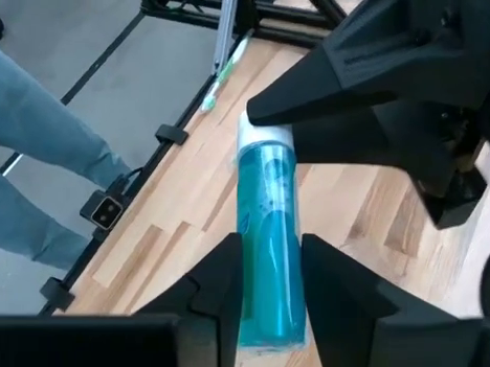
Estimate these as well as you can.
The small blue bottle has a width of 1.9 centimeters.
Of the white cap and the toothbrush, the one farther from the camera is the toothbrush.
